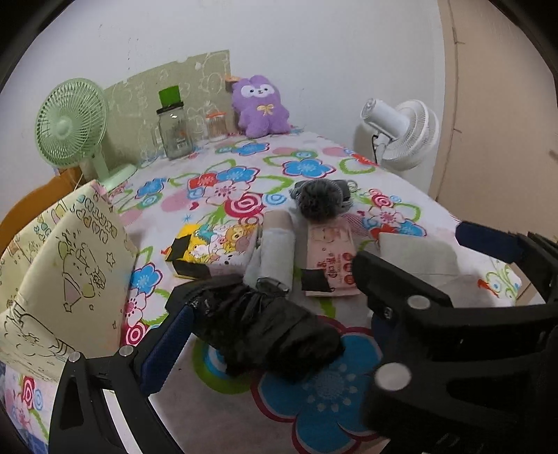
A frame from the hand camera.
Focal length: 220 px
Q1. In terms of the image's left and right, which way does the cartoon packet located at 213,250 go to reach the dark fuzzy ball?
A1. Right

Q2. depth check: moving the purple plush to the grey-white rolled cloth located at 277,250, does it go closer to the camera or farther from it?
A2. Closer

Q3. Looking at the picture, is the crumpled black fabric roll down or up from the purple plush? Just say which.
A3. Down

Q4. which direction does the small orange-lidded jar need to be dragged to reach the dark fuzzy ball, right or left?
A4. Right

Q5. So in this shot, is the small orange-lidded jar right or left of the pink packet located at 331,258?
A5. Left

